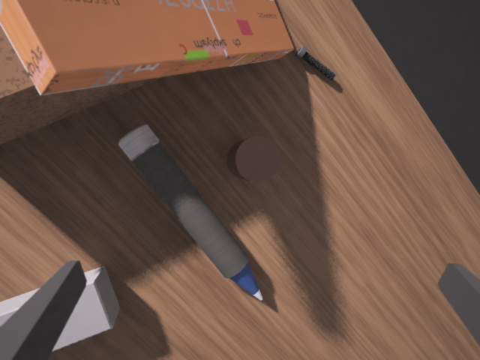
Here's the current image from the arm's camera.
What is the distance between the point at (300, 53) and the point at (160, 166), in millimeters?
~110 millimetres
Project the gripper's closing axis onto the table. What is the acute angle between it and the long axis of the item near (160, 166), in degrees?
~53°
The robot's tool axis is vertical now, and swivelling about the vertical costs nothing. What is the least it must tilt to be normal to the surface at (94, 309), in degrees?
~0°
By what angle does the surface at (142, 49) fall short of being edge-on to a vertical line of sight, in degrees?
~51°
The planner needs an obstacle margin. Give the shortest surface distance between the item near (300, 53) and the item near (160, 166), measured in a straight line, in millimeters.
~99 millimetres
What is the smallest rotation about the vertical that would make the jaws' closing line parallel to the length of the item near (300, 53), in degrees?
~30°
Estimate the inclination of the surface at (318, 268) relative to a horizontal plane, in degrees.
~0°
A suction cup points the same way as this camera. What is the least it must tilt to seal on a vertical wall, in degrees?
~77°
